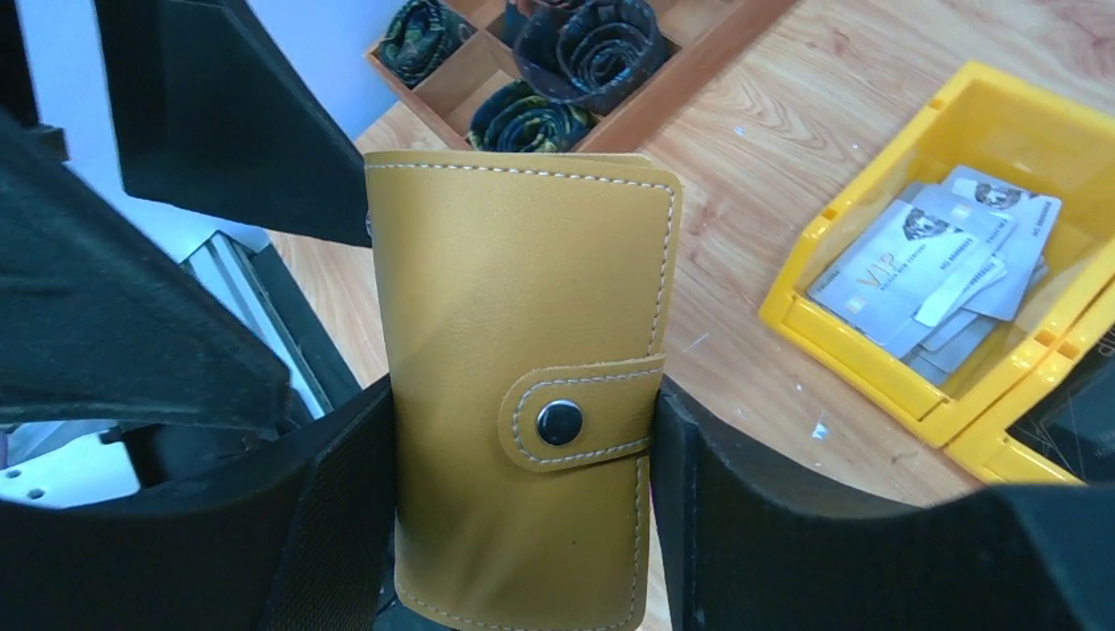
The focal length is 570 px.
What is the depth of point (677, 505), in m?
0.109
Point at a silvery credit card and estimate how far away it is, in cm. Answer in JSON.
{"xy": [923, 237], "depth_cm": 33.9}
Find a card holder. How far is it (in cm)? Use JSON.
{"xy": [527, 239], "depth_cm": 10.9}
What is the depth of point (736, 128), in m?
0.437
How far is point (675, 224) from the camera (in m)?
0.118
